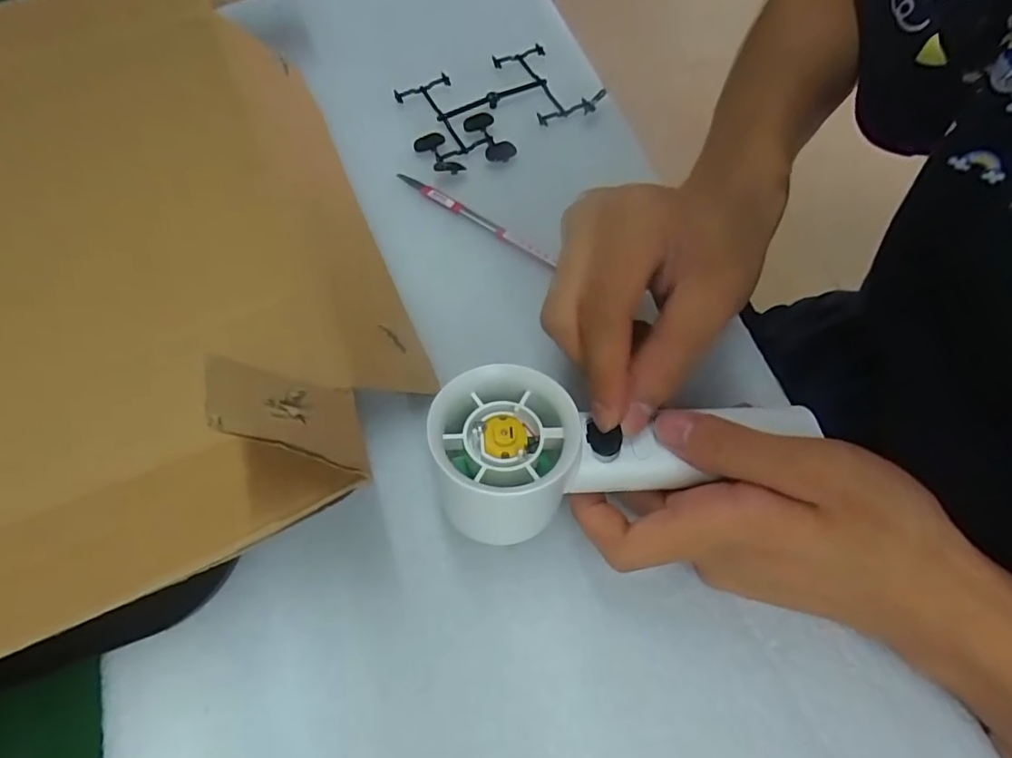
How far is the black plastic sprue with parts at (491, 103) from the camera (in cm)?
34.8
